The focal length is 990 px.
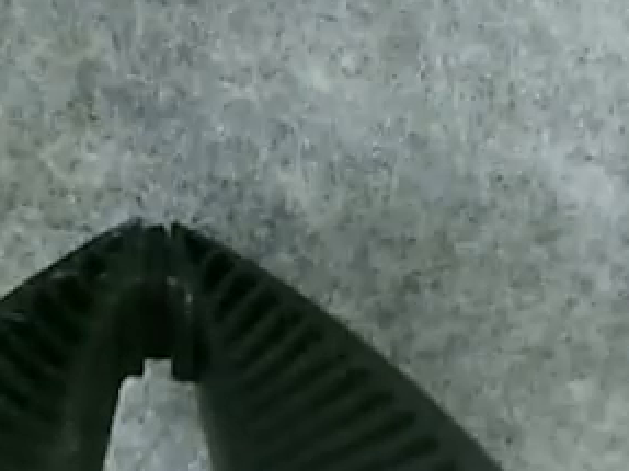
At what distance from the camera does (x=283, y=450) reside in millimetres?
97

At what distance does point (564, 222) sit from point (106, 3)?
75mm

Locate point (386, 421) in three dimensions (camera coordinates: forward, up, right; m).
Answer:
(0.099, -0.018, 0.007)

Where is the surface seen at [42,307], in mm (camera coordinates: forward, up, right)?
(111, -8, -30)

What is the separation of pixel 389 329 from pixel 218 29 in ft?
0.17

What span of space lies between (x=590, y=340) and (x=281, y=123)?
2.15 inches

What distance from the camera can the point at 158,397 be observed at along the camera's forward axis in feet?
0.48

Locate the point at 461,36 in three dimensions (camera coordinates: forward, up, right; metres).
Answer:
(0.147, 0.029, 0.022)

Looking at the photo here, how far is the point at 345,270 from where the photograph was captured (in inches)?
5.85

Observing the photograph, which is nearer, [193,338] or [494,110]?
[193,338]

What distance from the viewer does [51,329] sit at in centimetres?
10.7

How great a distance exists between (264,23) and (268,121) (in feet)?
0.05

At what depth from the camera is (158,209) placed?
146mm

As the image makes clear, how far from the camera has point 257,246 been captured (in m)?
0.15

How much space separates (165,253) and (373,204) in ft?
0.11

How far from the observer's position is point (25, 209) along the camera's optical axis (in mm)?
145

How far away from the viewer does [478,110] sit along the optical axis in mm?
148

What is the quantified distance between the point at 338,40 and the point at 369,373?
0.195 ft

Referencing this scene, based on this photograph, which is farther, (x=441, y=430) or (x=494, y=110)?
(x=494, y=110)

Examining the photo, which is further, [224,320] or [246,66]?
[246,66]

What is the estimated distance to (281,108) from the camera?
0.480 feet
